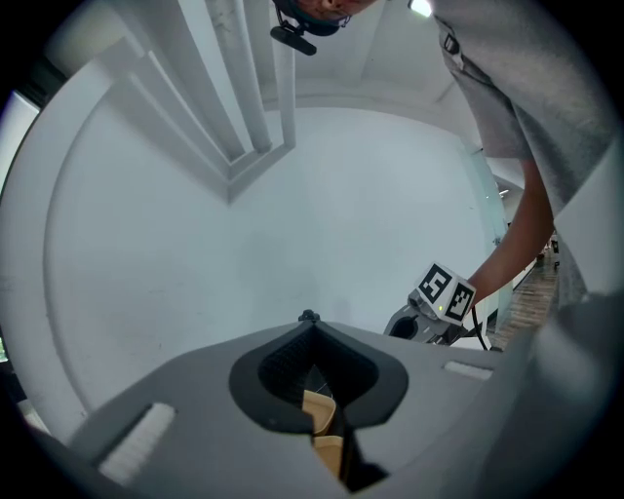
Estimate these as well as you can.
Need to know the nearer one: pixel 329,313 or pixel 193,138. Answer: pixel 193,138
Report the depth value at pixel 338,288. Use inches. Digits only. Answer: 36.8
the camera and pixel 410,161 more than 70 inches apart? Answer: No.
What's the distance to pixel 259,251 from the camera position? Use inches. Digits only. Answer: 36.0
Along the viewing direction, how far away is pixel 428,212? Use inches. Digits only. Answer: 39.5
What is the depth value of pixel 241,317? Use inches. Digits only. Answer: 34.7
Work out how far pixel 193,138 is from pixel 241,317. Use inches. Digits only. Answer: 42.4
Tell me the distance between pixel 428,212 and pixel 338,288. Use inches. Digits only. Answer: 37.8
